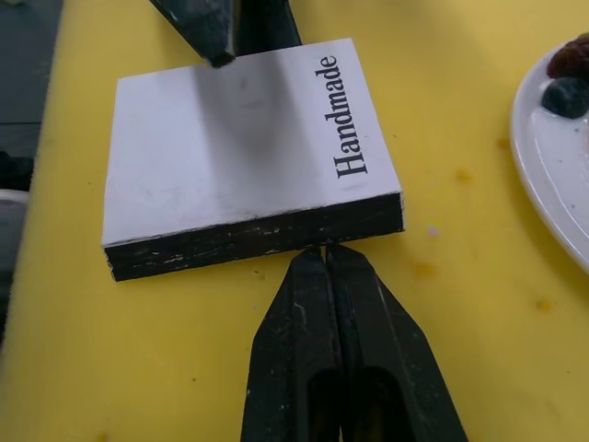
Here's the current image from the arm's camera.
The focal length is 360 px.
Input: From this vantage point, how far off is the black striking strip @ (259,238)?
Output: About 10.0 cm.
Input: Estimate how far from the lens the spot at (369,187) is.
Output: About 9.8 cm.
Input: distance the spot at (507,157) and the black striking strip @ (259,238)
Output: About 9.1 cm.
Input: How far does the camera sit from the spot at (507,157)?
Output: About 12.3 cm.
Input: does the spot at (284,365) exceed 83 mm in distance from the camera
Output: No.
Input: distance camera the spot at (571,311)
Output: About 10.1 cm.
